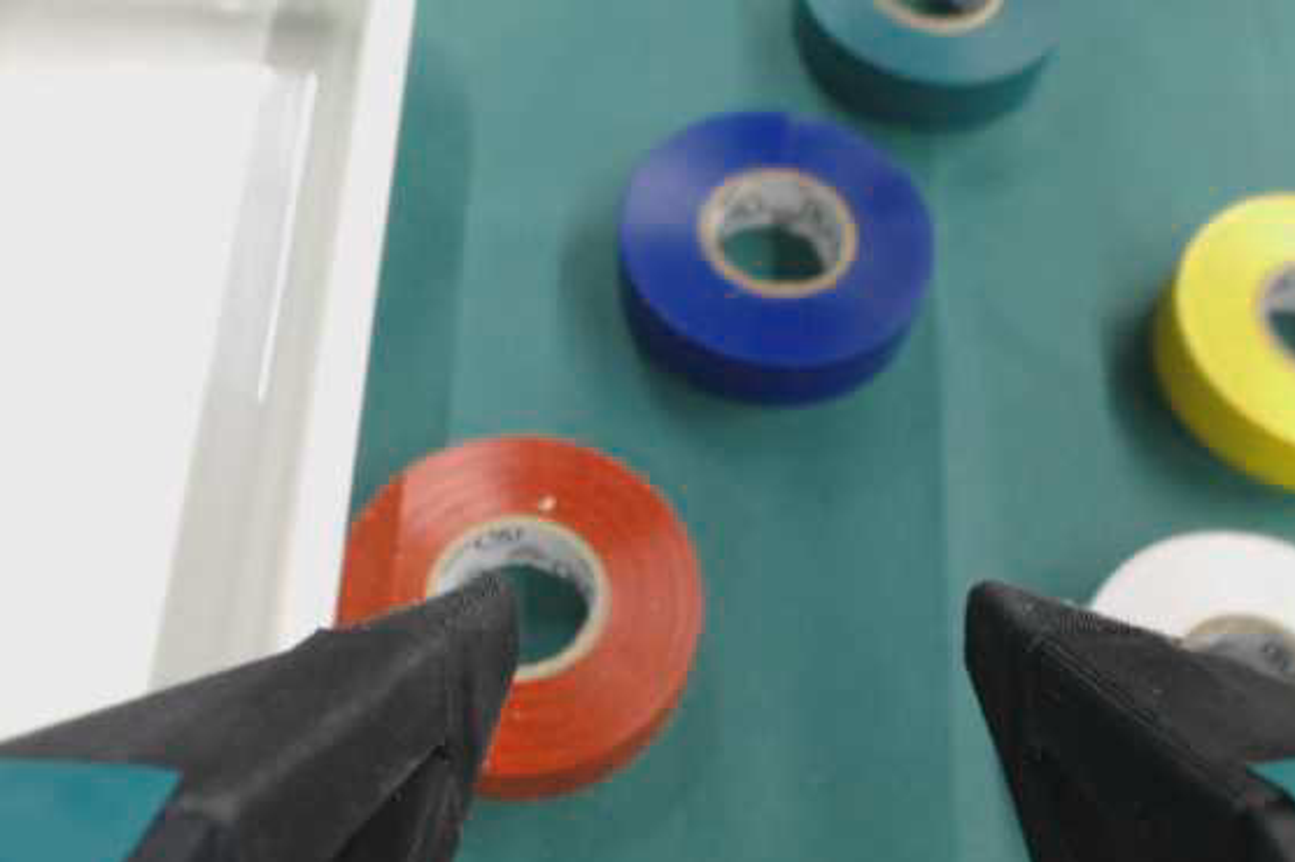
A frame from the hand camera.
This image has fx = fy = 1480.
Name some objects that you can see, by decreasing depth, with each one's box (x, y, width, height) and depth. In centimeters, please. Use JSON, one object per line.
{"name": "blue tape roll", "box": [797, 0, 258, 126], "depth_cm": 37.7}
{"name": "blue tape roll", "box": [620, 112, 312, 291], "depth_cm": 33.3}
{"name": "red tape roll", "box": [338, 436, 365, 363], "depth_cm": 28.9}

